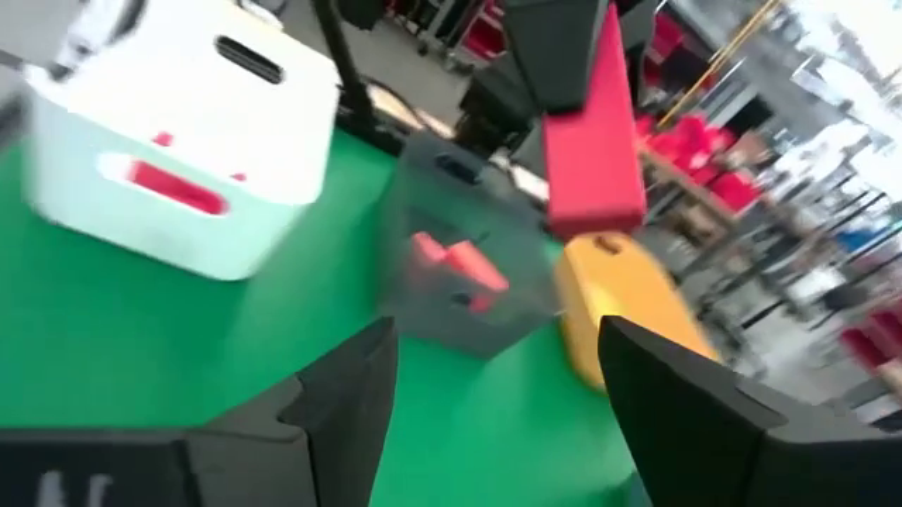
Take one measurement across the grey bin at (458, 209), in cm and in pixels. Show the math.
Physical span ≈ 14.5 cm
Opposite edges: (381, 223), (550, 274)
Apparent span = √((550 - 381)² + (274 - 223)²) = 177 px
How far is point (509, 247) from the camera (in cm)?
43.5
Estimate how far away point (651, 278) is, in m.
0.551
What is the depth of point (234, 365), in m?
0.245
